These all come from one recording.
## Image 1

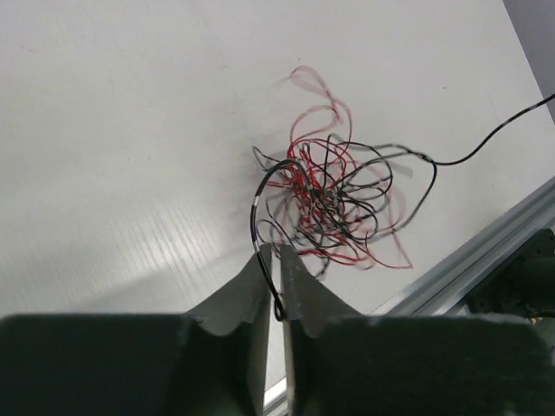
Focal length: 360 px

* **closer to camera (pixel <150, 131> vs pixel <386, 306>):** Pixel <150, 131>
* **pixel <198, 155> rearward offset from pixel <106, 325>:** 26.2 centimeters
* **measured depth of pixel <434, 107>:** 44.0 centimeters
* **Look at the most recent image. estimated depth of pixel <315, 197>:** 33.7 centimeters
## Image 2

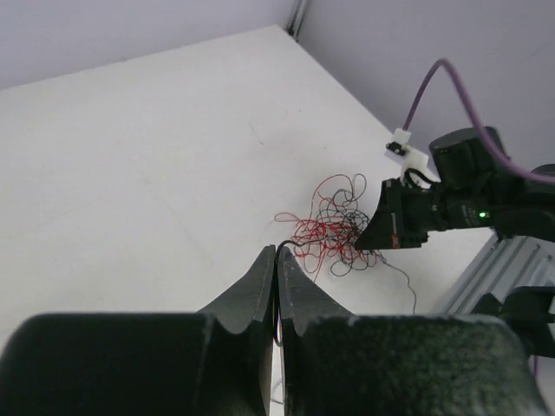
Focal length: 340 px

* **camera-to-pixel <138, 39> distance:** 64.9 centimeters
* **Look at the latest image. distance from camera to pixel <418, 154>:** 46.2 centimeters
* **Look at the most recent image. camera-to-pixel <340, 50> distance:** 85.0 centimeters
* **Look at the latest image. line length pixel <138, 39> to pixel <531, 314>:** 77.9 centimeters
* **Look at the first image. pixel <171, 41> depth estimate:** 30.5 centimeters
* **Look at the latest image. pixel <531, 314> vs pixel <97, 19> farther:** Pixel <97, 19>
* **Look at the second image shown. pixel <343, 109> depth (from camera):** 76.3 centimeters
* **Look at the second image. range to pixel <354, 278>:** 54.1 centimeters
